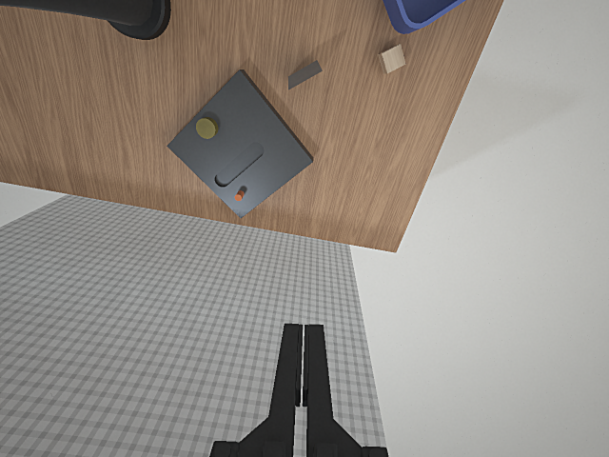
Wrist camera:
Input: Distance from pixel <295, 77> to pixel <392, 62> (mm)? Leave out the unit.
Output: 130
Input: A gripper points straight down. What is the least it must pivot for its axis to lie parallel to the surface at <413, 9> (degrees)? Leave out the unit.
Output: 90
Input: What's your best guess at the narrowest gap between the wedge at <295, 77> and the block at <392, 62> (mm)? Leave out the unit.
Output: 80
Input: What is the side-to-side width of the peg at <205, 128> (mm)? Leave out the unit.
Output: 28
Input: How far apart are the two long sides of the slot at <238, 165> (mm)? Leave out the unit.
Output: 24
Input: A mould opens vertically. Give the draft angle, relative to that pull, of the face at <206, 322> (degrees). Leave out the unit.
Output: 0
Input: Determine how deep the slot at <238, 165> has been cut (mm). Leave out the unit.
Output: 7
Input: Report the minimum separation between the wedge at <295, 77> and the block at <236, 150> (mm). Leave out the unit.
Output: 41
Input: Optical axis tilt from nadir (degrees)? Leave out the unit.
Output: 30
